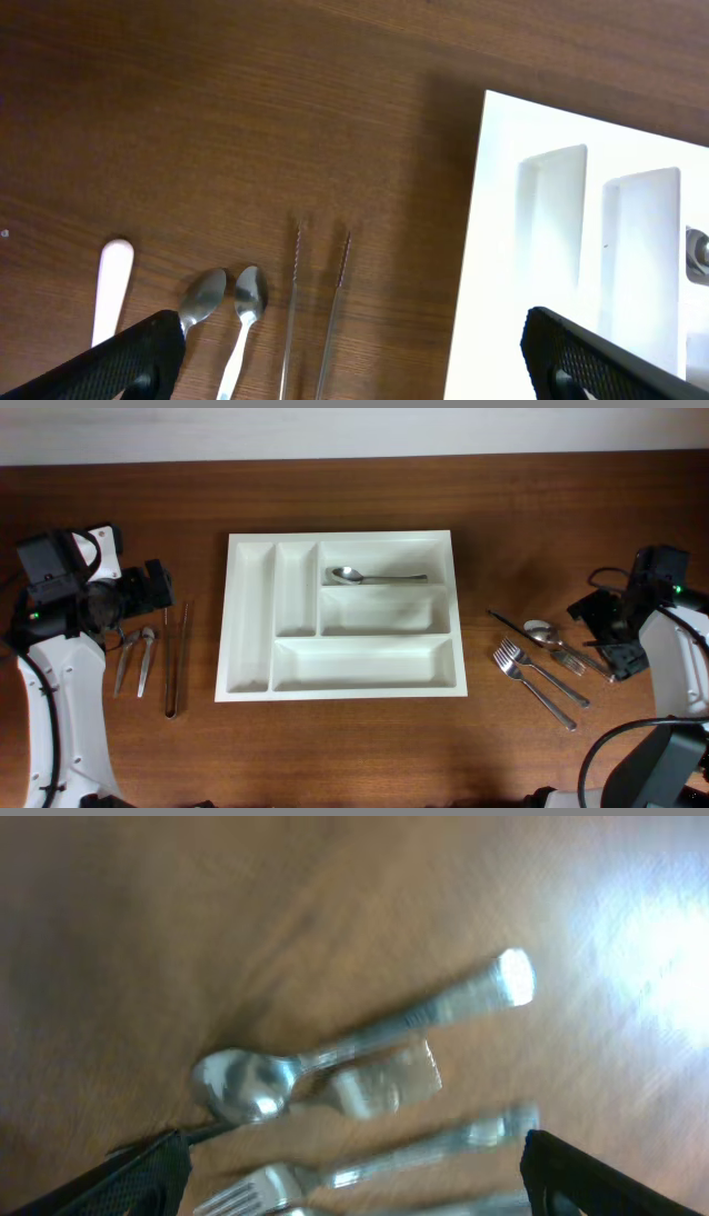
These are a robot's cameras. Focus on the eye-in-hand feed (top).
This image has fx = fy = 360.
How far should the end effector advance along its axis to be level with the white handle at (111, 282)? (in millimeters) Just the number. 142
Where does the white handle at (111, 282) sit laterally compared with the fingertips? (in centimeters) left by 18.3
